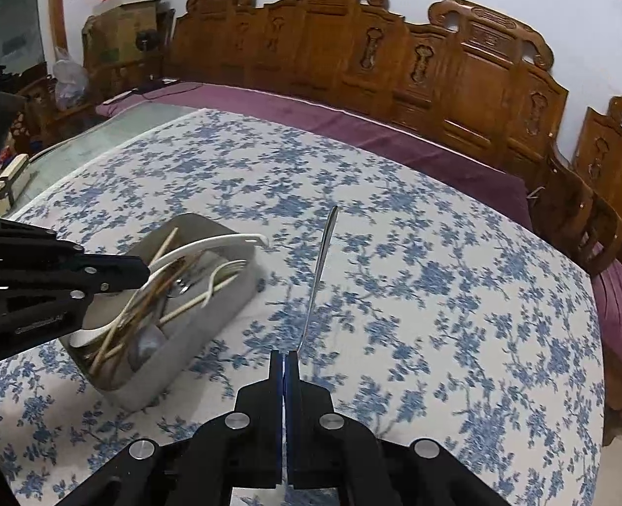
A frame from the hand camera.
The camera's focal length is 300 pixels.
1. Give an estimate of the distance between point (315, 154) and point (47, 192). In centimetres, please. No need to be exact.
They're about 57 cm apart.
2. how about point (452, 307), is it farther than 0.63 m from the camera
No
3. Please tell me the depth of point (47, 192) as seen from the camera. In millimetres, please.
The depth is 445 mm.
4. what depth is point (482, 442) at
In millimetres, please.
That's 224 mm.
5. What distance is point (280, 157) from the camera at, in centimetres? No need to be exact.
Around 56 cm.
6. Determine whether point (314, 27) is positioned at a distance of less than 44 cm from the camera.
No
